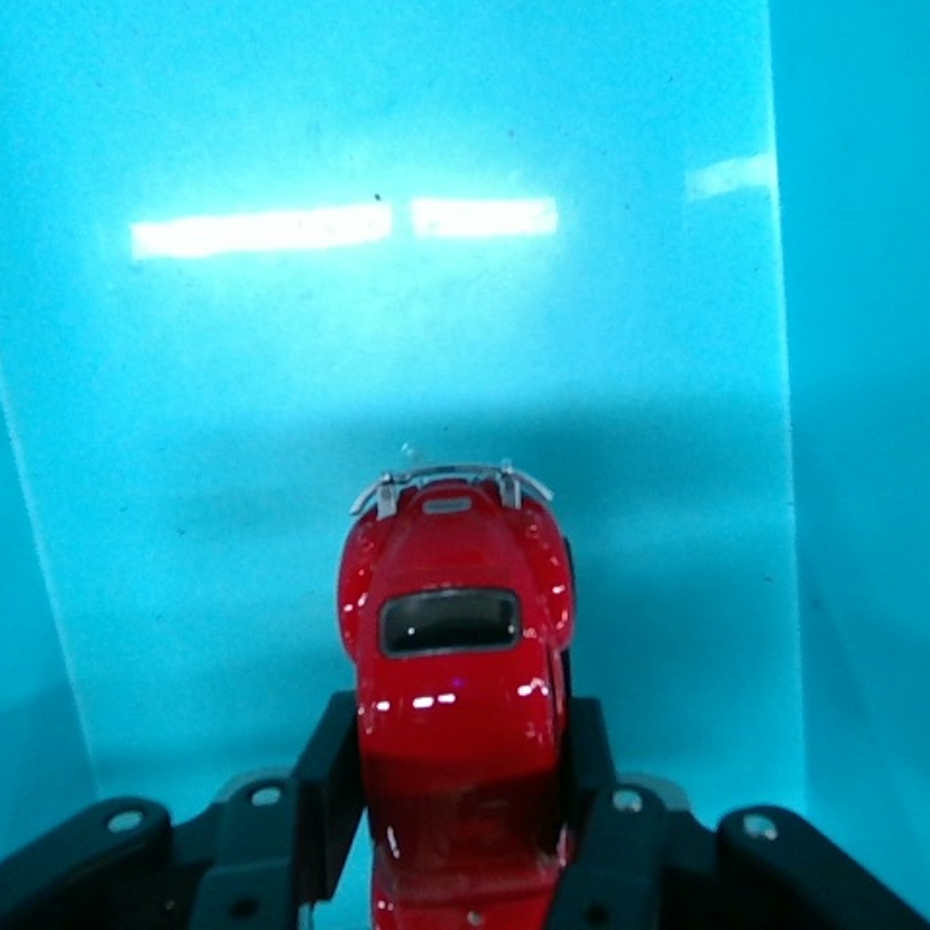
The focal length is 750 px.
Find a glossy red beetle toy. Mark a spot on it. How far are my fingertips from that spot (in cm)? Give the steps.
Where the fingertips would meet: at (470, 741), depth ~ 16.4 cm
Glossy red beetle toy: at (458, 599), depth ~ 13.1 cm
Forward = object depth - fingertip depth = 13.1 - 16.4 = -3.3 cm
Right of the fingertips ~ 0.0 cm
Down from the fingertips ~ -3.7 cm
Distance = sqrt(forward**2 + right**2 + down**2) = sqrt((-3.3)**2 + 0.0**2 + (-3.7)**2) = 5.0 cm
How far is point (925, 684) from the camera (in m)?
0.16
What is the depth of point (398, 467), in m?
0.21
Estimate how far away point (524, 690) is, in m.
0.13
